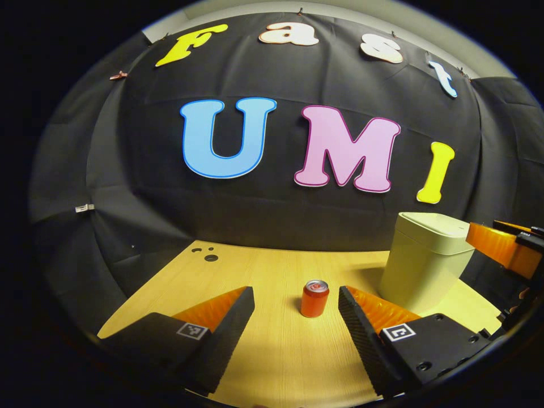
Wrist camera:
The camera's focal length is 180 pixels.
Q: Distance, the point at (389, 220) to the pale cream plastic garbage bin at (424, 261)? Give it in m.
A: 0.378
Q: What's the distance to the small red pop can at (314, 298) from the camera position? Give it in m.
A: 0.326
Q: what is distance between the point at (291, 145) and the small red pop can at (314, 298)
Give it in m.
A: 0.499
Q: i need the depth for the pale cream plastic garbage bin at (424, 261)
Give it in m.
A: 0.253
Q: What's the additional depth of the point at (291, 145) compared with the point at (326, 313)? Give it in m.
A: 0.190
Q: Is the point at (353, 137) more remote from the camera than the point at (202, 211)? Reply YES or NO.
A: NO
